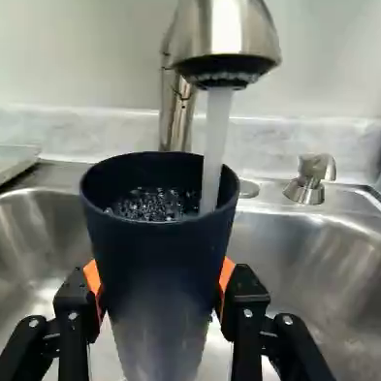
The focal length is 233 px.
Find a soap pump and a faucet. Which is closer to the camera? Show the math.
Soap pump: at (311, 177), depth ≈ 31.1 cm
Faucet: at (227, 26), depth ≈ 9.8 cm
Comparison: 9.8 < 31.1
Closer to the camera: faucet
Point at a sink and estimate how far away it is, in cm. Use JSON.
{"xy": [342, 254], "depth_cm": 30.0}
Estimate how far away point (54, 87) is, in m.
0.426
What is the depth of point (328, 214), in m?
0.305
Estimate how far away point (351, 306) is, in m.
0.300
